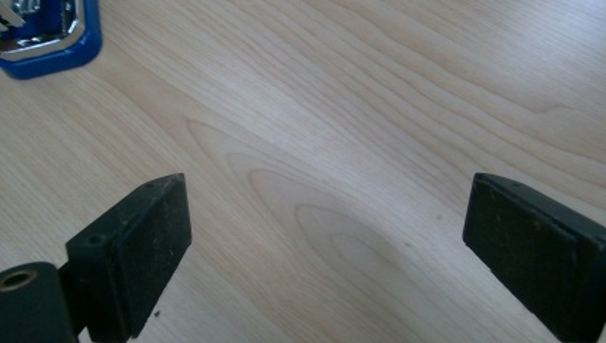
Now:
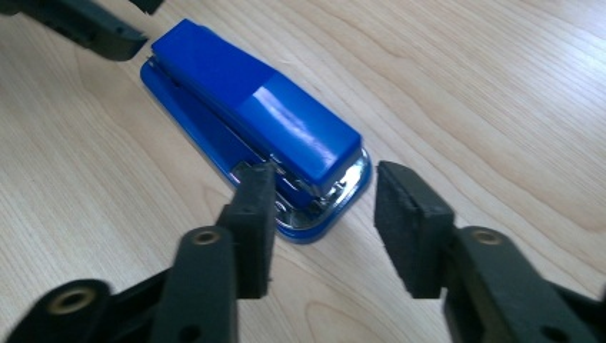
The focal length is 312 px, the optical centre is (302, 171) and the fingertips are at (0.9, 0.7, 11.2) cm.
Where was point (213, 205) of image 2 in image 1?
[199, 136]
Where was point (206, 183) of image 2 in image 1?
[188, 116]
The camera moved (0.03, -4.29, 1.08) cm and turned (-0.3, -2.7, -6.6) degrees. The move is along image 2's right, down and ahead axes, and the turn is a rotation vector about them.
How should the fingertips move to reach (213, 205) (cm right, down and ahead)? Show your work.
Same point in image 1: (199, 136)
Lens distortion: small
Corrected for the turn = (199, 136) rotated by (0.3, 2.7, 6.6) degrees = (220, 124)
Shift in y = 124 - 205 = -81 px
Pixels from centre = 124 - 171 = -47 px
Depth = (focal length * move down - pixels from centre * move ahead) / shift = (312 * (-4.29) - (-47) * 1.08) / (-81) = (-1338.48 - (-50.76)) / (-81) = -1287.72 / (-81) = 15.9 cm
Right of the camera = (x - centre x) * depth / focal length = (213 - 302) * 15.9 / 312 = -4.5 cm
Down from the camera = (y - centre y) * depth / focal length = (205 - 171) * 15.9 / 312 = 1.7 cm
Offset = (right, down, depth) - fingertips = (-4.5, 1.7, 15.9) - (0.9, 0.7, 11.2) = (-5.4, 1.0, 4.7) cm
Between the fingers? no
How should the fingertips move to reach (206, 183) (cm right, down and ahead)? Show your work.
Same point in image 1: (188, 116)
Lens distortion: small
Corrected for the turn = (188, 116) rotated by (0.3, 2.7, 6.6) degrees = (211, 103)
Shift in y = 103 - 183 = -80 px
Pixels from centre = 103 - 171 = -68 px
Depth = (focal length * move down - pixels from centre * move ahead) / shift = (312 * (-4.29) - (-68) * 1.08) / (-80) = (-1338.48 - (-73.44)) / (-80) = -1265.04 / (-80) = 15.8 cm
Right of the camera = (x - centre x) * depth / focal length = (206 - 302) * 15.8 / 312 = -4.9 cm
Down from the camera = (y - centre y) * depth / focal length = (183 - 171) * 15.8 / 312 = 0.6 cm
Offset = (right, down, depth) - fingertips = (-4.9, 0.6, 15.8) - (0.9, 0.7, 11.2) = (-5.8, -0.1, 4.6) cm
Between the fingers? no
